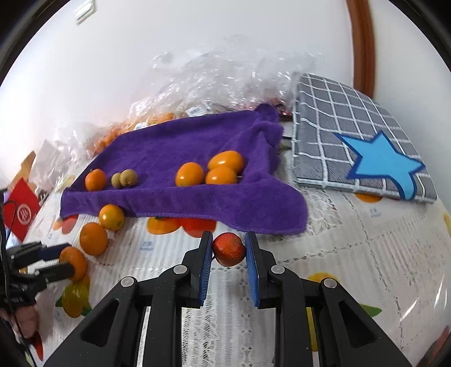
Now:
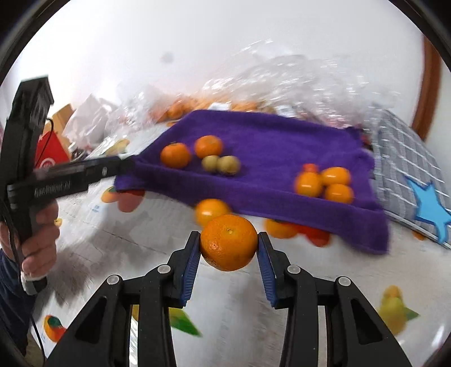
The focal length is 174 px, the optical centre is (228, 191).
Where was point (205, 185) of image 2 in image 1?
[102, 199]
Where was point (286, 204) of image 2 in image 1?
[156, 200]
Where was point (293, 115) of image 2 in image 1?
[205, 112]
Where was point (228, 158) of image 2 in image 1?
[125, 171]
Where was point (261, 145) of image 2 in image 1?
[166, 151]
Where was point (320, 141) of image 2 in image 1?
[227, 129]
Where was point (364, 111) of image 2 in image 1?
[276, 84]
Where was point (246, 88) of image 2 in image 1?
[163, 101]
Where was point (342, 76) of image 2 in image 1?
[240, 57]
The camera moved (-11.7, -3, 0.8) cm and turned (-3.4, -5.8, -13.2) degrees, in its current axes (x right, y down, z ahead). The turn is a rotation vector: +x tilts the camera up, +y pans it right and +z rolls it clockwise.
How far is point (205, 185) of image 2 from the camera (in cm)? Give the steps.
Same point in image 1: (102, 199)
Lens distortion: too large to triangulate
Estimated depth ≈ 19.1 cm
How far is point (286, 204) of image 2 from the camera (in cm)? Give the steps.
Same point in image 1: (156, 200)
Lens distortion: too large to triangulate
Estimated depth ≈ 17.1 cm
